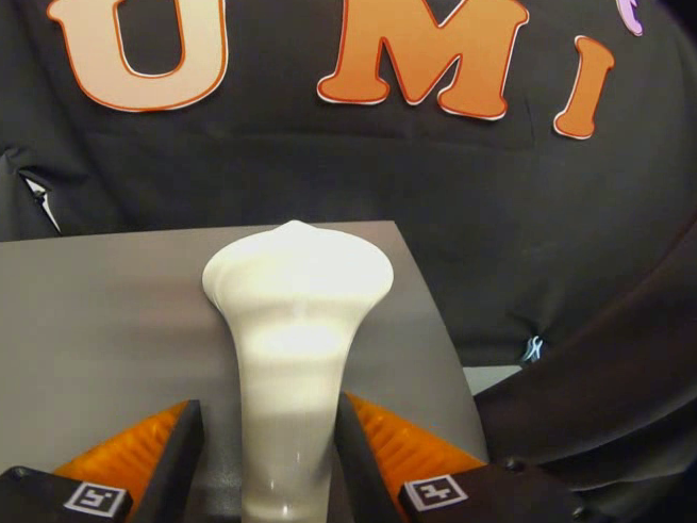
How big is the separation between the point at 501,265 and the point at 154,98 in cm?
83.7

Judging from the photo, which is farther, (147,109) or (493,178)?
(493,178)

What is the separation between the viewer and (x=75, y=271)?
0.169 meters

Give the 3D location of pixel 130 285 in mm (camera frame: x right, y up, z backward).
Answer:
(-127, -18, -172)

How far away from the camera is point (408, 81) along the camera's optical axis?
47.0cm

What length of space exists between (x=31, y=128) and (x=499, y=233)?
1.026 m

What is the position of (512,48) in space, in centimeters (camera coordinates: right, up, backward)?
(30.8, 39.1, -40.8)

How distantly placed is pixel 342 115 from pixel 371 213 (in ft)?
0.735

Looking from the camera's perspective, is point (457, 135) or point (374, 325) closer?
point (374, 325)

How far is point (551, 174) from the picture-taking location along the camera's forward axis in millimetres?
587

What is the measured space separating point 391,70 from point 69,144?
66.2cm

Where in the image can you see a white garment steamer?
[293, 366]

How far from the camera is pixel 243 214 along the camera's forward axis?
0.660 meters

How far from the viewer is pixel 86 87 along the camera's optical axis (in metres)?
0.422

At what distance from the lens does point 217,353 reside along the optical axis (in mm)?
156

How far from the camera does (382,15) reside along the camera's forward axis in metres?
0.383

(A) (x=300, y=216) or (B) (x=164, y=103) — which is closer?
(B) (x=164, y=103)

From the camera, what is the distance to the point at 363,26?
1.307 ft
